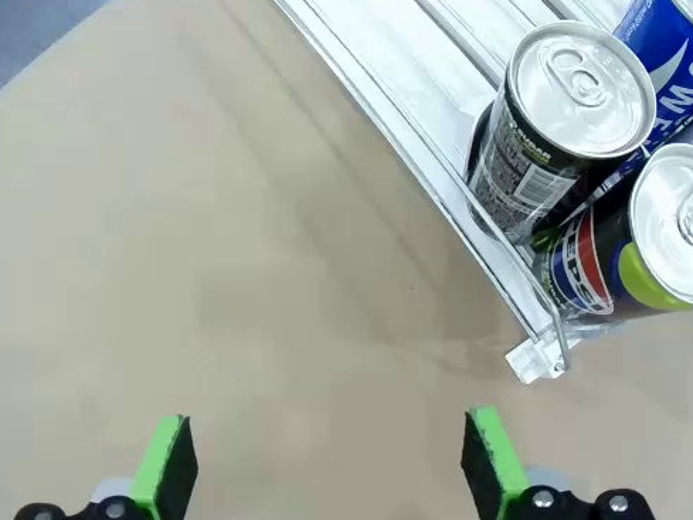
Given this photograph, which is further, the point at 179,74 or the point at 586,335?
the point at 179,74

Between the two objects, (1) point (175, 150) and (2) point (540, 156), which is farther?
(1) point (175, 150)

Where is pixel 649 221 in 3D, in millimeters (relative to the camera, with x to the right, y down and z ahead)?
(93, -12, 137)

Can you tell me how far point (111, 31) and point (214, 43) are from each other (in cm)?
8.8

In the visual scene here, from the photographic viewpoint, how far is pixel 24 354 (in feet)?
0.904

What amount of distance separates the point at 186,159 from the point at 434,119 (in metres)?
0.146

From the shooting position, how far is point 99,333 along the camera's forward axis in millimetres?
274

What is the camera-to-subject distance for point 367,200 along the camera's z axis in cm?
27.5

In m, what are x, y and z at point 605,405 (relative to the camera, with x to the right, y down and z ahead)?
(0.141, 0.078, 0.244)

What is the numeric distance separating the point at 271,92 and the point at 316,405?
18.1 centimetres

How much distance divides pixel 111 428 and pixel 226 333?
92mm

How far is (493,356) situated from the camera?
0.836 ft

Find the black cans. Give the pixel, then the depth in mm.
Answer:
(563,115), 146 mm

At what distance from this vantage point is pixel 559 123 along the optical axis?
5.76 inches

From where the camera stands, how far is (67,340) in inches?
10.82

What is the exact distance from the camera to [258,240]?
10.87 inches

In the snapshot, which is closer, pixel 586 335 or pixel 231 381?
pixel 586 335

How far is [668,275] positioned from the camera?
0.135 metres
